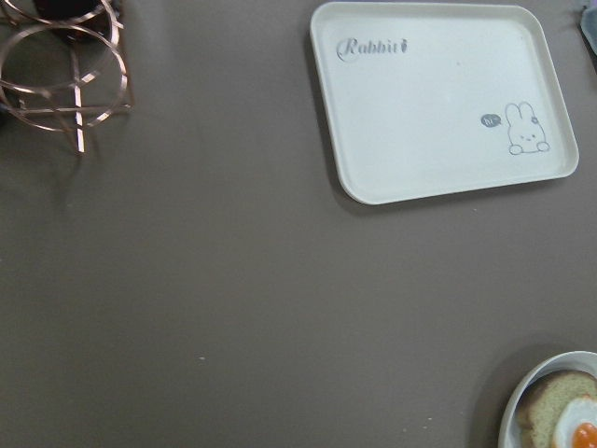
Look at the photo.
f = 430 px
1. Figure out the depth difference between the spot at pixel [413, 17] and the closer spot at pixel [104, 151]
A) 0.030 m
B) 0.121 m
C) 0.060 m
B
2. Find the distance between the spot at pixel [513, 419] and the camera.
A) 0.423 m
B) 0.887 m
A
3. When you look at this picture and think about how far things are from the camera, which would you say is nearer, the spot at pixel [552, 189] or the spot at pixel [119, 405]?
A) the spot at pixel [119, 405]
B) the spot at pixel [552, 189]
A
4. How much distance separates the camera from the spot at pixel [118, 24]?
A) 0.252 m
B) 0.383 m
B
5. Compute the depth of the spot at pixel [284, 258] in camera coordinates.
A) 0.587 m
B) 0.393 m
B
